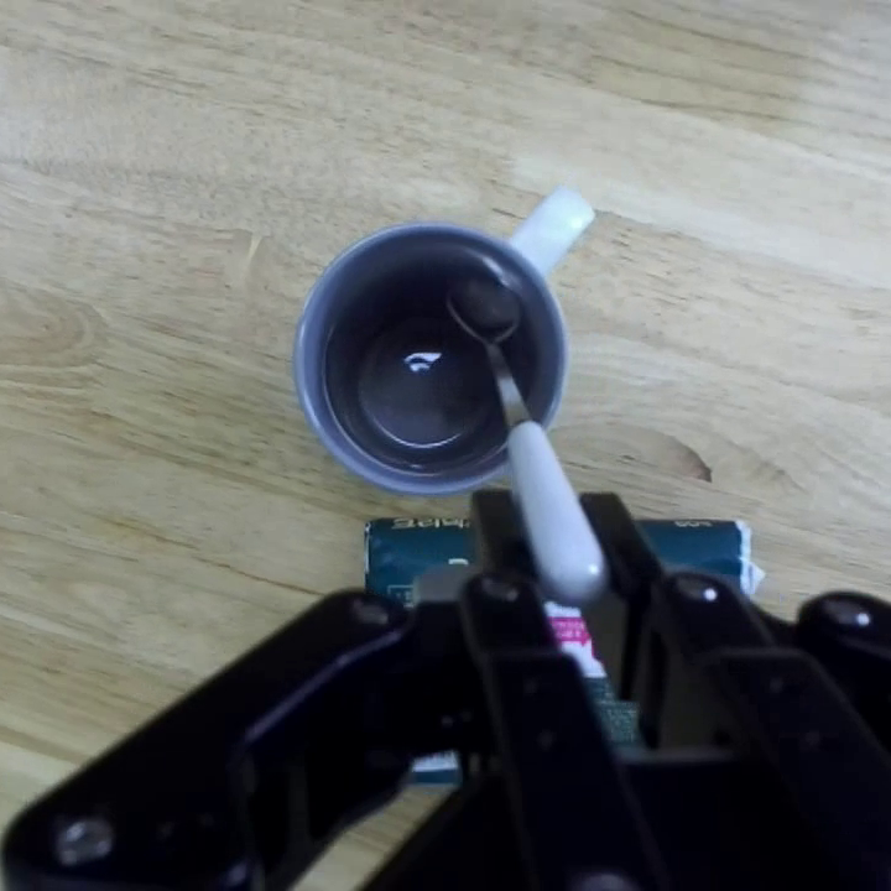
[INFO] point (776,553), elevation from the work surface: 0.0 centimetres
